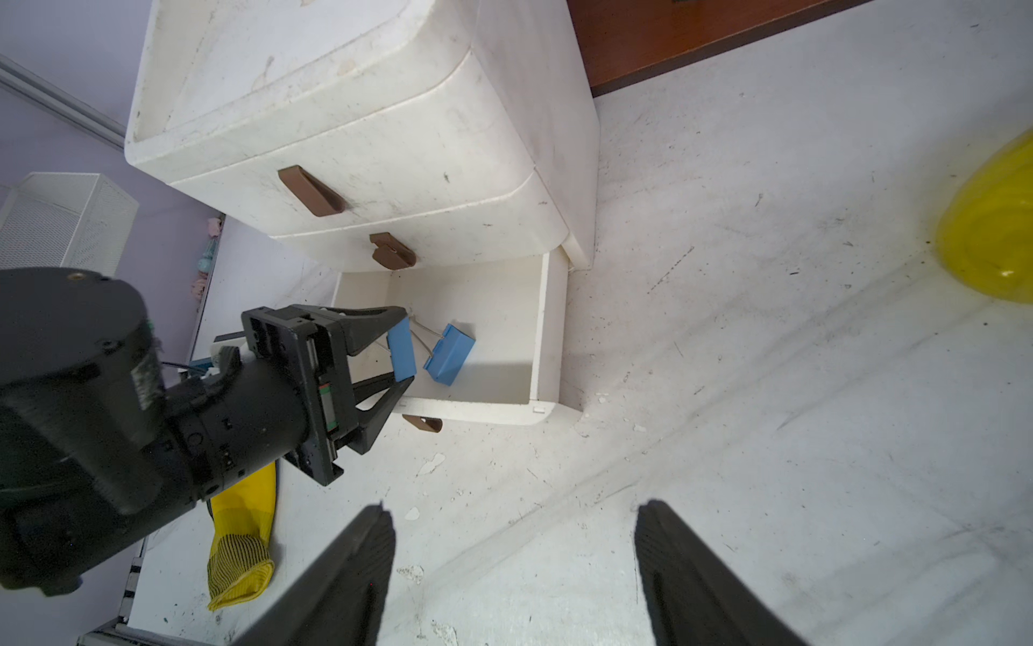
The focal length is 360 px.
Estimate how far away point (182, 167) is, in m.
0.224
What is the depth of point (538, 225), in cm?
25.4
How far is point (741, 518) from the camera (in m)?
0.252
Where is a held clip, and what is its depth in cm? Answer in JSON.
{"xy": [401, 349], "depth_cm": 29.6}
